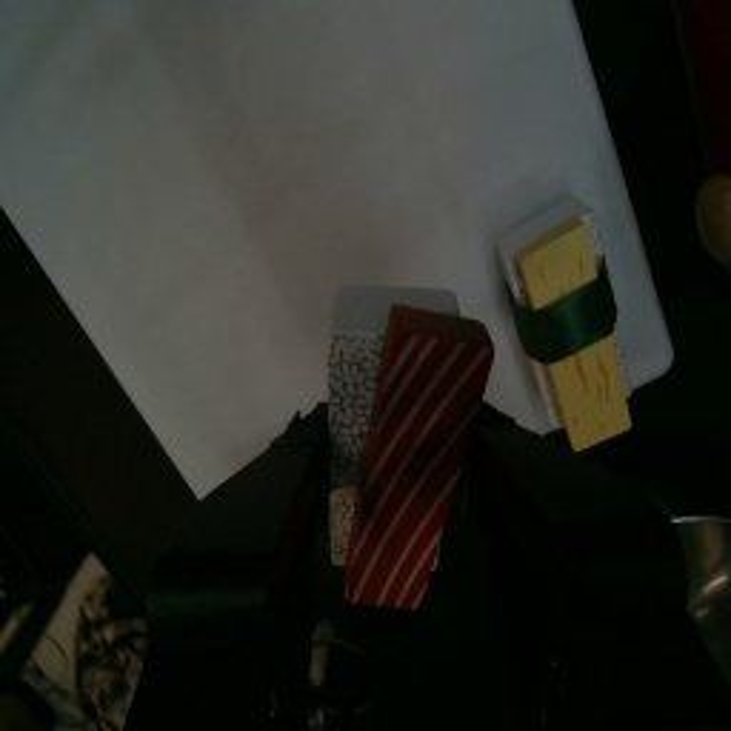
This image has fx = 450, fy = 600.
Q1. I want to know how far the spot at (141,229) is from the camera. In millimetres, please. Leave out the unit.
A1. 241

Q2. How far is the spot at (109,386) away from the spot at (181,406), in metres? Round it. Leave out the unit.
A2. 0.05

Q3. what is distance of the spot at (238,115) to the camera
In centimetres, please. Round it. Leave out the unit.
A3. 21

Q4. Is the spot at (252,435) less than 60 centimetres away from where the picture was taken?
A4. Yes.

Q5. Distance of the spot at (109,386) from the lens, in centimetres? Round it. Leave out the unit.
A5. 28

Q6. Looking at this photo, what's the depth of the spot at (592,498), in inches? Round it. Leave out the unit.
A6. 3

